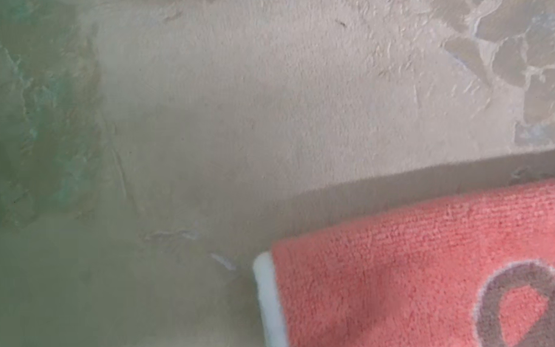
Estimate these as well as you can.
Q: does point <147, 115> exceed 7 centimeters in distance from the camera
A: yes
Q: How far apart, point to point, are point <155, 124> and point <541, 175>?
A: 14.8 centimeters
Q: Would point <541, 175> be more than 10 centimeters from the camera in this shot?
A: yes
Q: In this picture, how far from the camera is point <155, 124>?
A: 15.0 centimeters
